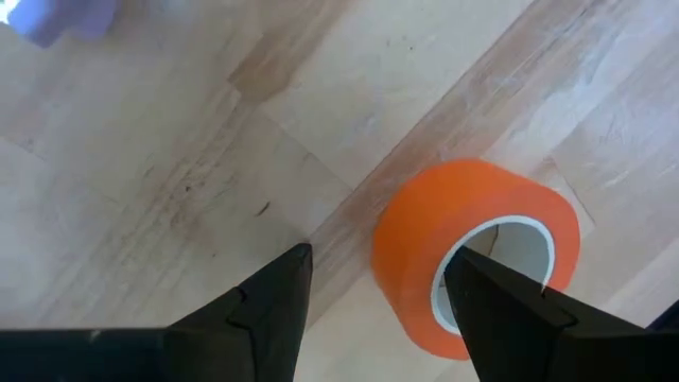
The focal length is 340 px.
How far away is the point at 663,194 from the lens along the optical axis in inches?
5.62

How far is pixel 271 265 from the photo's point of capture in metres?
0.087

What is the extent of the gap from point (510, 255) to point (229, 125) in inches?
3.69

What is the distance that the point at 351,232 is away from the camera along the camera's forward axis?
0.108 metres

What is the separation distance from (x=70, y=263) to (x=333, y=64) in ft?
0.282

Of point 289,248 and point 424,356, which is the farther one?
point 424,356

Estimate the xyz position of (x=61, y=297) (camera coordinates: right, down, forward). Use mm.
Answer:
(-76, 28, 92)

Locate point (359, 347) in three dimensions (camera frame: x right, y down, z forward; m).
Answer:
(0.006, 0.057, 0.128)

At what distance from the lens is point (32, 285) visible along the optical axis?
0.290 feet

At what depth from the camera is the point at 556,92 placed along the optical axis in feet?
0.358

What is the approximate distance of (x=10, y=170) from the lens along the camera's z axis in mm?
77

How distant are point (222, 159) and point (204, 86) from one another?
18 millimetres

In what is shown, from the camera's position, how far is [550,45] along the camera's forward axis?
102mm

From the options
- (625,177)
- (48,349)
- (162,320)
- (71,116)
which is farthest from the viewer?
(625,177)

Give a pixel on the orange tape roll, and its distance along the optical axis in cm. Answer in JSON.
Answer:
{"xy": [412, 239], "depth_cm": 9.2}

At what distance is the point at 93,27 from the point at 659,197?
0.201m

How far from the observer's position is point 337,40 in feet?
0.282

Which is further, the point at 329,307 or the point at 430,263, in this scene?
the point at 329,307
